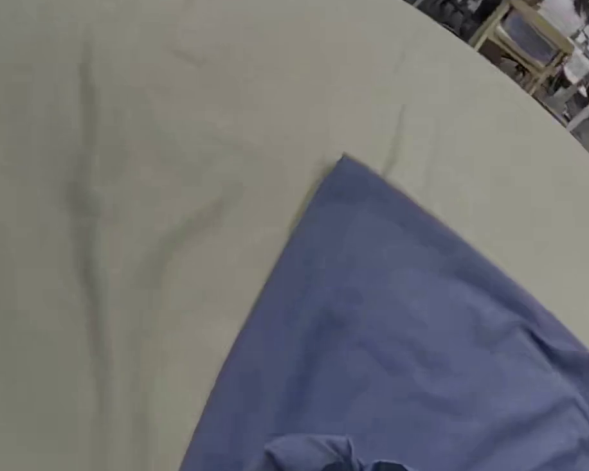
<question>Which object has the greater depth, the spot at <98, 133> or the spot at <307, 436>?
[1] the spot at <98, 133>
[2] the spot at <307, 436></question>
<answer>[1] the spot at <98, 133></answer>
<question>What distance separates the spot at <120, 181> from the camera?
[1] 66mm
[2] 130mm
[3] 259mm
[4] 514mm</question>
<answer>[3] 259mm</answer>
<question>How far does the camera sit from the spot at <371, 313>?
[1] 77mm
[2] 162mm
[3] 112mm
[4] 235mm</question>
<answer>[4] 235mm</answer>
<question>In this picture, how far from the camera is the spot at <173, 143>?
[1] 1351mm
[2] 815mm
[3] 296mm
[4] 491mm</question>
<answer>[3] 296mm</answer>
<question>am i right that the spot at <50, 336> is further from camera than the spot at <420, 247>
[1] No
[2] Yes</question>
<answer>[1] No</answer>
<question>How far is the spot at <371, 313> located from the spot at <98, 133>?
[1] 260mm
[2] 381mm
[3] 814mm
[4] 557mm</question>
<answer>[1] 260mm</answer>
